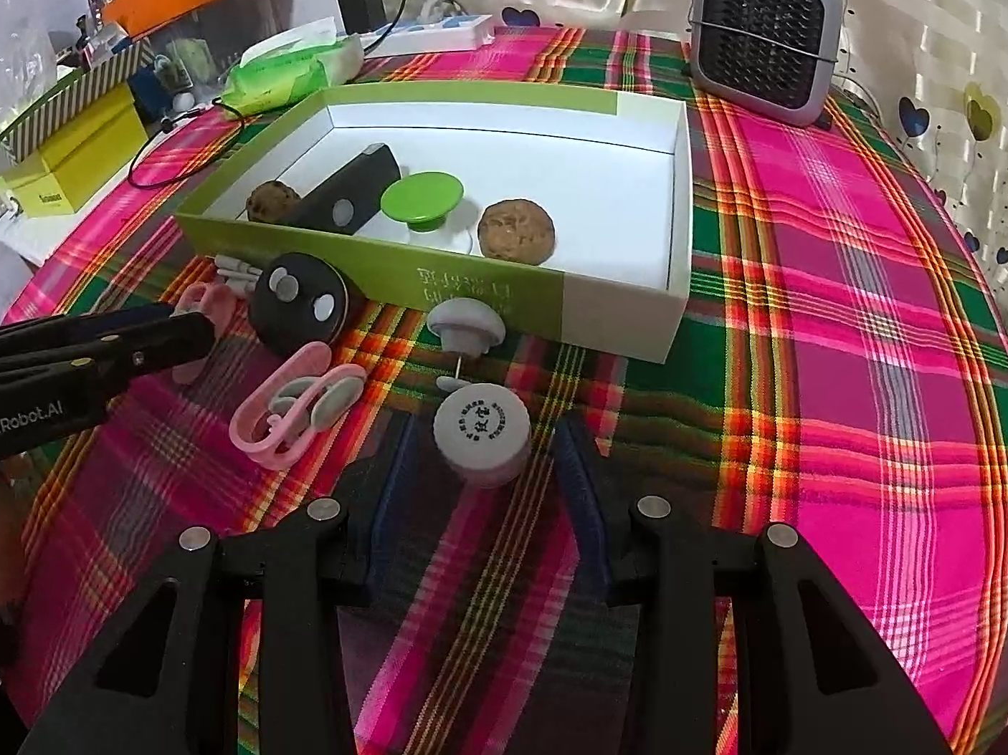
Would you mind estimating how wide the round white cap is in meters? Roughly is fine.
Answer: 0.03 m
